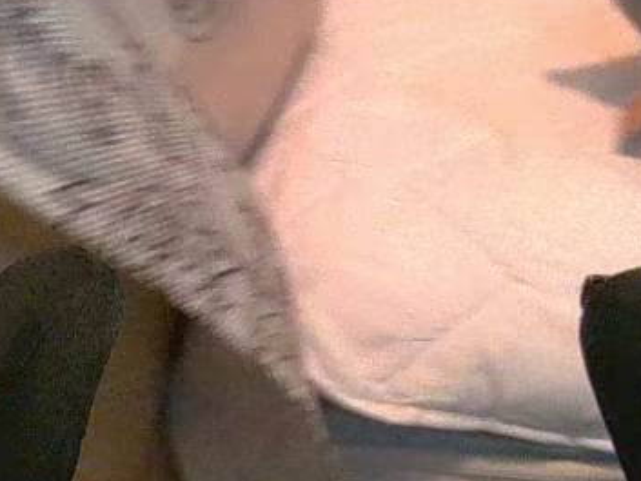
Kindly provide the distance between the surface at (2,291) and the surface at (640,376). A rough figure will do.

0.07 meters

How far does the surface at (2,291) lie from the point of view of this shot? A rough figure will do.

0.08 meters

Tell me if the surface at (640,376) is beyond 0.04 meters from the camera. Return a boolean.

true

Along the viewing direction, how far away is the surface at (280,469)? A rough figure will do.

0.36 meters

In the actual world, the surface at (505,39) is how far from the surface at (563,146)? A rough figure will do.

0.14 meters

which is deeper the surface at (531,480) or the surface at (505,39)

the surface at (505,39)

